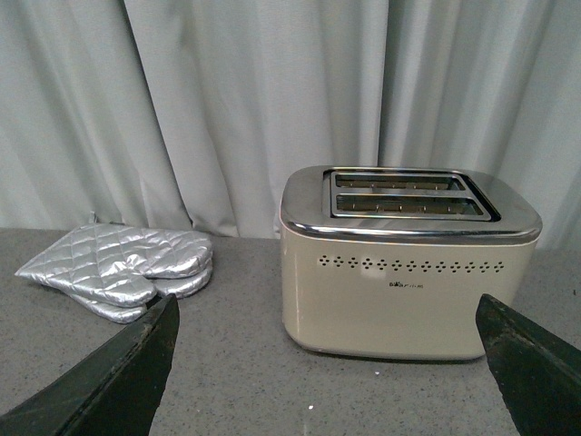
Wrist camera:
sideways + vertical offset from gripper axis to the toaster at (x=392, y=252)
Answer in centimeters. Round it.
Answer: 8 cm right, then 12 cm down
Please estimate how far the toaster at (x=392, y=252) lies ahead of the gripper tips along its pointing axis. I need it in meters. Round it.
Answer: 0.19 m
